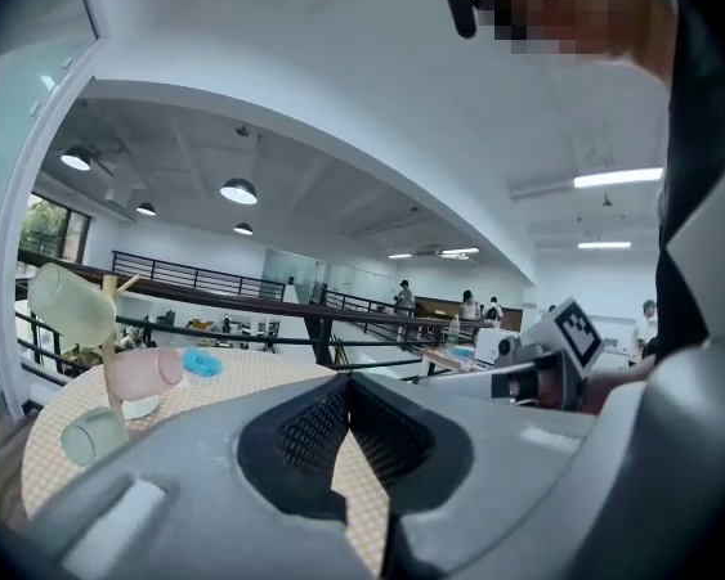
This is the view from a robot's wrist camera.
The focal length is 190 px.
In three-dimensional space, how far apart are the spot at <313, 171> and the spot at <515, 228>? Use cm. Around 447.7 centimetres, point to point.
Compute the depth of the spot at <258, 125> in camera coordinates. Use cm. It's 97.9 centimetres away.
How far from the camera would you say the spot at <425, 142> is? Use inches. The camera is 65.9 inches from the spot at <425, 142>.
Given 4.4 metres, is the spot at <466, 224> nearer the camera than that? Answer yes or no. Yes.
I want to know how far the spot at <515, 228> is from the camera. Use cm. The camera is 334.3 centimetres from the spot at <515, 228>.
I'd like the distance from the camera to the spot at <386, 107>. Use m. Around 1.379 metres.
